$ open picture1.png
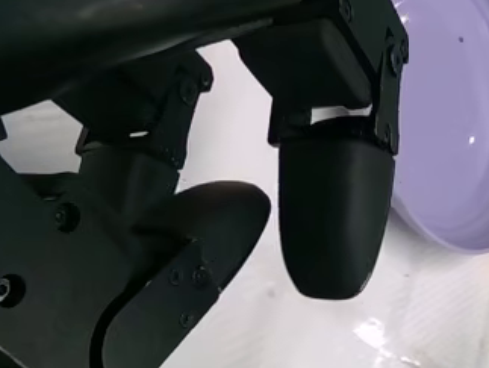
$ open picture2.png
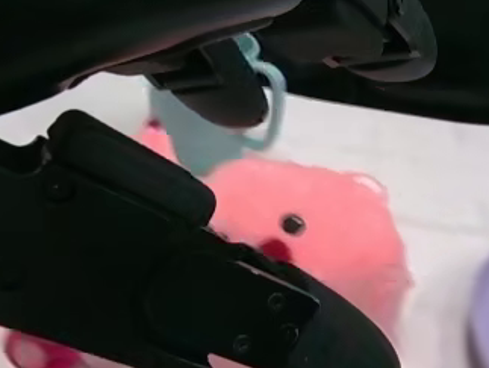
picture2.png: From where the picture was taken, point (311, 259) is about 273 millimetres away.
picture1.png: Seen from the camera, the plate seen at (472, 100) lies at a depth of 389 millimetres.
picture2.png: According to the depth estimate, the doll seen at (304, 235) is 278 millimetres from the camera.
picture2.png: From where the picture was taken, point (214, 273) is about 103 millimetres away.
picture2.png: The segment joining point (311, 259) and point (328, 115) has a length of 311 millimetres.
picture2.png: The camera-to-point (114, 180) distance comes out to 100 millimetres.
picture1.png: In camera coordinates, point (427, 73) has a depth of 361 millimetres.
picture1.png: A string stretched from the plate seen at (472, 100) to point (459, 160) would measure 46 millimetres.
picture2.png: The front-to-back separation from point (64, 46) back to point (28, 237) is 26 millimetres.
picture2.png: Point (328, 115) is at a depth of 564 millimetres.
